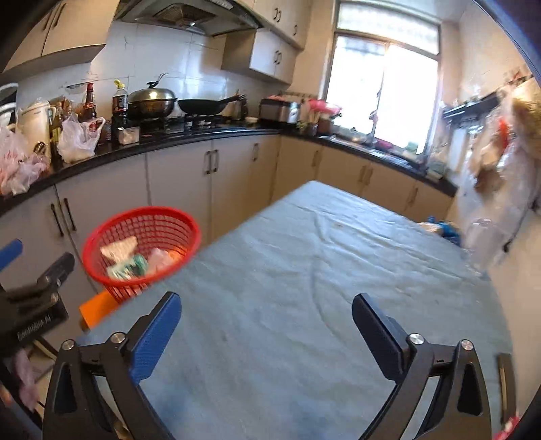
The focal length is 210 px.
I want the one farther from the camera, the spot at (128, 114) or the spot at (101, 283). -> spot at (128, 114)
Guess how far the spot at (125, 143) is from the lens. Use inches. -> 24.3
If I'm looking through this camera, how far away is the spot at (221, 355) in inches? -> 6.7
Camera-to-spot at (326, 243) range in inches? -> 14.3
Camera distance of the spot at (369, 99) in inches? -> 59.7
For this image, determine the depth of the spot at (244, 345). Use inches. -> 7.3
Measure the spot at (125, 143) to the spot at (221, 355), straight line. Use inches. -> 32.3
